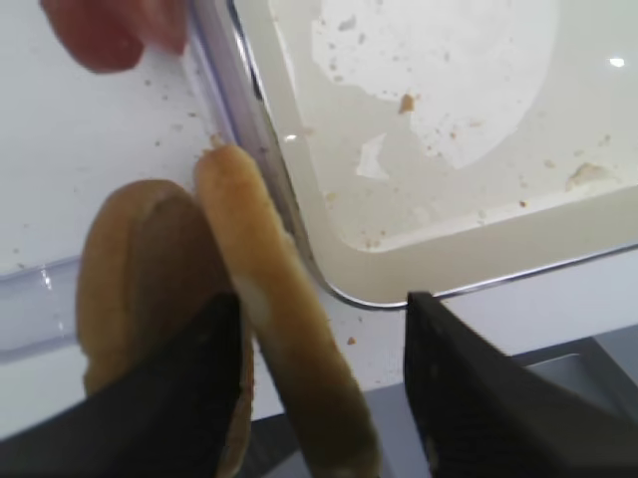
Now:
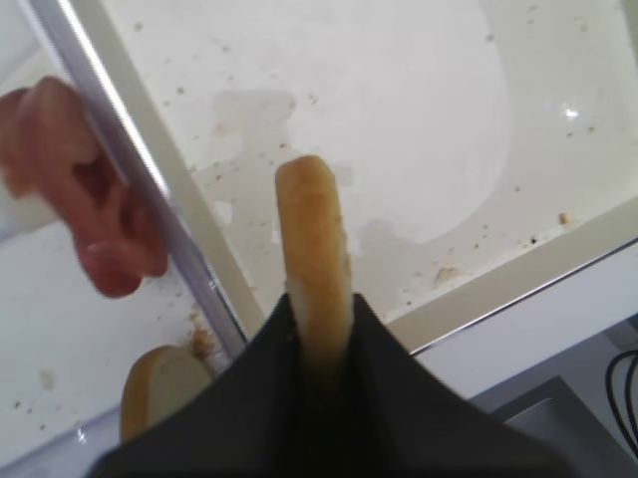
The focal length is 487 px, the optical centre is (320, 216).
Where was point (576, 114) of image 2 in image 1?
out of view
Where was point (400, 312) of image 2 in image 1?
[504, 213]
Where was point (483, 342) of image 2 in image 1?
[596, 277]
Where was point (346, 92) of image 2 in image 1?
out of view
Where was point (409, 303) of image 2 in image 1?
[522, 203]
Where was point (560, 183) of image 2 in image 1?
out of view
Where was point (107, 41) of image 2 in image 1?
out of view
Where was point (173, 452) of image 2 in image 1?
on the gripper
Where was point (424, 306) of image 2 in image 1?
[540, 212]
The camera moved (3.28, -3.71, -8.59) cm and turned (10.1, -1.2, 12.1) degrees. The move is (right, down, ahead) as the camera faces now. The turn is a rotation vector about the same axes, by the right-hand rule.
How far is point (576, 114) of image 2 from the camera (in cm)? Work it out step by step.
In image 1: out of view, so can't triangulate
Depth ≈ 26.0 cm
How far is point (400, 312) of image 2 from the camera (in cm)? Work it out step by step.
In image 1: (504, 213)
Lens distortion: small
With the camera's turn undone = (504, 213) rotated by (-10.1, 1.2, -12.1) degrees = (521, 259)
Shift in x = 521 - 400 = 121 px
Pixels from centre = 521 - 320 = 201 px
Depth = (focal length · move right - pixels from centre · move ahead) / shift = (487 · 3.28 - 201 · (-8.59)) / 121 = (1597.36 - (-1726.59)) / 121 = 3323.95 / 121 = 27.5 cm
